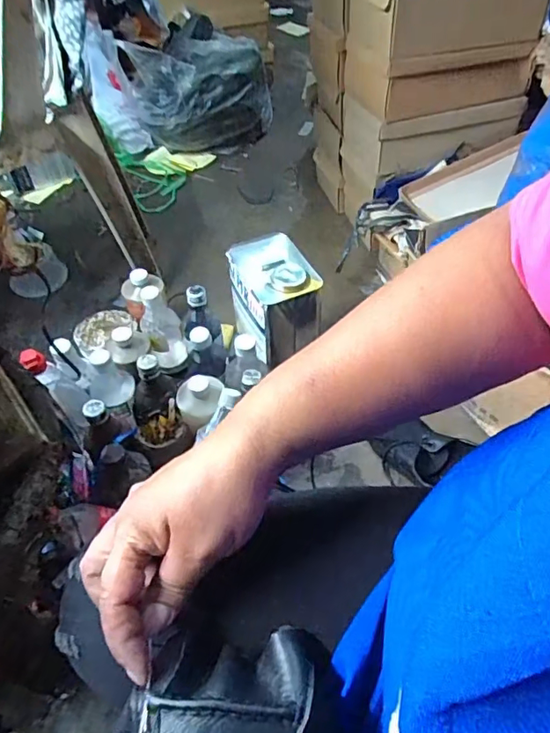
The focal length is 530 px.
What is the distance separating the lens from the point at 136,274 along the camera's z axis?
940mm

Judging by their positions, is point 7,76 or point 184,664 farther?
point 7,76

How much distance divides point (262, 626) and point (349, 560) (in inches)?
2.49

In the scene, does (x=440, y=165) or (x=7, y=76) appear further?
(x=440, y=165)

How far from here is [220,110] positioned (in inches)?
56.32

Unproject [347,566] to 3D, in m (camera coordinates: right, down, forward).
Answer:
(0.044, 0.121, 0.320)

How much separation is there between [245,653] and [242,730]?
0.046m

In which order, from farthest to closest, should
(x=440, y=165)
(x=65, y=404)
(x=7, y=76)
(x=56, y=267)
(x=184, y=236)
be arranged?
1. (x=184, y=236)
2. (x=56, y=267)
3. (x=440, y=165)
4. (x=65, y=404)
5. (x=7, y=76)

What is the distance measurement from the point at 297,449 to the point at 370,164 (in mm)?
917

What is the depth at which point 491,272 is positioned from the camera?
275 mm

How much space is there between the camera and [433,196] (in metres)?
1.038

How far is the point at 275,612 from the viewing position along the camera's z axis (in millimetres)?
307

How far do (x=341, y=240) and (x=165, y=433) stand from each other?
703 millimetres

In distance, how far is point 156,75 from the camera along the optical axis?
53.93 inches

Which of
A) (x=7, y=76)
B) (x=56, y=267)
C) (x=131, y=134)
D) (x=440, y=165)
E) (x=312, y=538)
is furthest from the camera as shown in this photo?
(x=131, y=134)

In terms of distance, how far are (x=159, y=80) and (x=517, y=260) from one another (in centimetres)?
136.5

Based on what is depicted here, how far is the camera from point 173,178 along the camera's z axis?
1391 mm

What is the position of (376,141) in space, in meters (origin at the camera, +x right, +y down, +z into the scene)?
(0.195, -0.432, 0.993)

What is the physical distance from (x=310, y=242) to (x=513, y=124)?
48.7 centimetres

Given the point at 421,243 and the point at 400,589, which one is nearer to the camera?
the point at 400,589

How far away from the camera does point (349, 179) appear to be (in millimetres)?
1161

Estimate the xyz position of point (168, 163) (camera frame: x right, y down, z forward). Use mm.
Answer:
(-289, -556, 1448)

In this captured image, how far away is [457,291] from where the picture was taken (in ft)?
0.903
